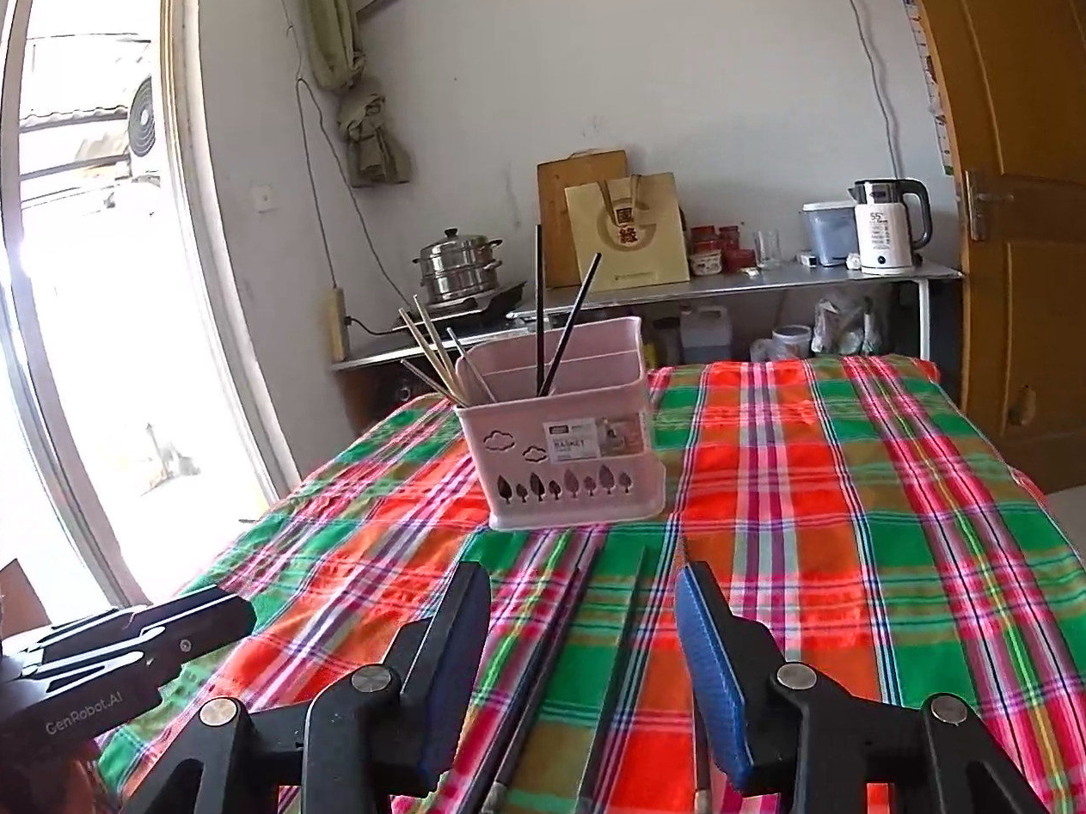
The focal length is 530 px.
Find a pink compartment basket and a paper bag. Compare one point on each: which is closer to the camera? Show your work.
Pink compartment basket: pixel (570, 458), depth ≈ 40.2 cm
Paper bag: pixel (627, 222), depth ≈ 139.0 cm
Compare the depths: 40.2 < 139.0
Closer: pink compartment basket
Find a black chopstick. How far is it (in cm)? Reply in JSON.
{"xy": [550, 376], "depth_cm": 37.8}
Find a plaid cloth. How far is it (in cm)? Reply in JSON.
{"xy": [847, 509], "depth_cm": 35.0}
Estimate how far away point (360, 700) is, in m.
0.069
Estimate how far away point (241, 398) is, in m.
1.334
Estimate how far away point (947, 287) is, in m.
1.082
